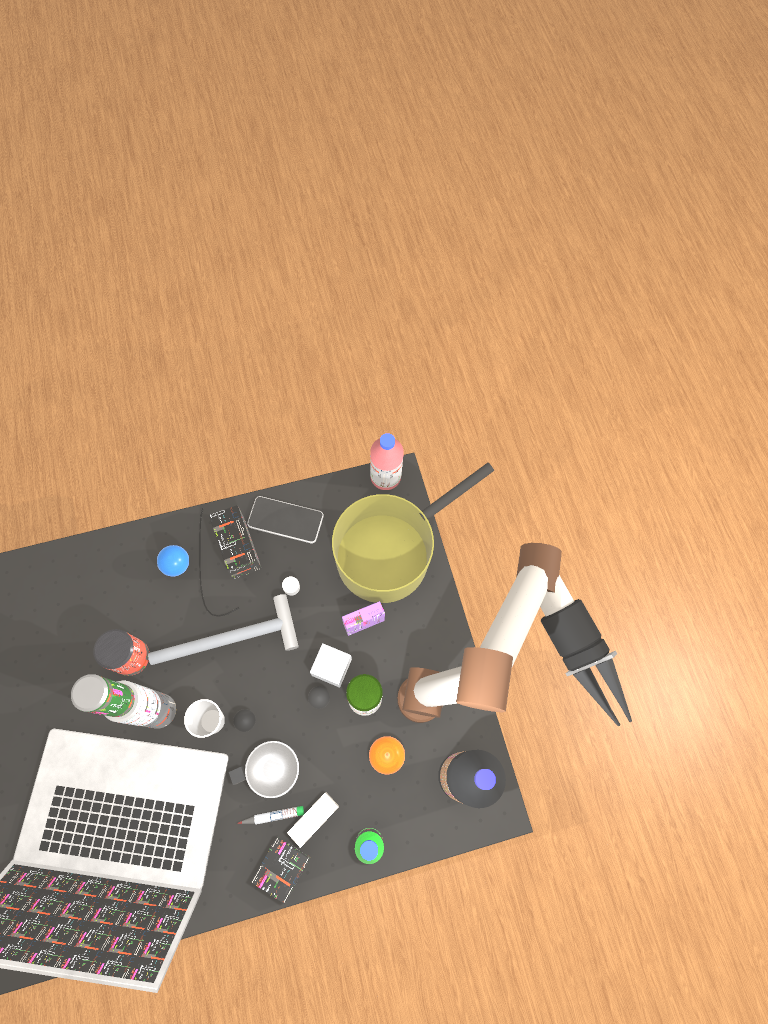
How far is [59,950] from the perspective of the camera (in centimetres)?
111.0

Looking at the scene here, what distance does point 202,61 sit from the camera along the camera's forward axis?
3103 millimetres

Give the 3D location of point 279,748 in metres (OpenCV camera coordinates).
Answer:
(-0.199, 0.451, 1.357)

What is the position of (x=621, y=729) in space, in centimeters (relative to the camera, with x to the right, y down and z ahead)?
(73.0, 66.8, 218.4)

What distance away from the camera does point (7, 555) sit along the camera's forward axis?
4.889 ft

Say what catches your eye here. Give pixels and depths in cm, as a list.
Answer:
- box (280, 869): 127.3 cm

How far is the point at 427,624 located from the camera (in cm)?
145.5

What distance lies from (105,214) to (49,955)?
2601mm

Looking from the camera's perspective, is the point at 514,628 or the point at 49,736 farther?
the point at 49,736

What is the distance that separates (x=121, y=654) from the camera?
131.6 centimetres

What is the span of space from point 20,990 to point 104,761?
1.11 meters

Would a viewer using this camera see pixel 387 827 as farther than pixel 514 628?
Yes

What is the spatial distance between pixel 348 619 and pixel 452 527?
1.07m

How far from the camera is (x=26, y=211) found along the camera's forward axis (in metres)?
2.81

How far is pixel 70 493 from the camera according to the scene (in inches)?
95.14

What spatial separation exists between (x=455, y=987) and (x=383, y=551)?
131.4cm

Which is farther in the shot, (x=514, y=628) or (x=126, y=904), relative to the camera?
(x=126, y=904)

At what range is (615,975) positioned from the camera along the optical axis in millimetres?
1963
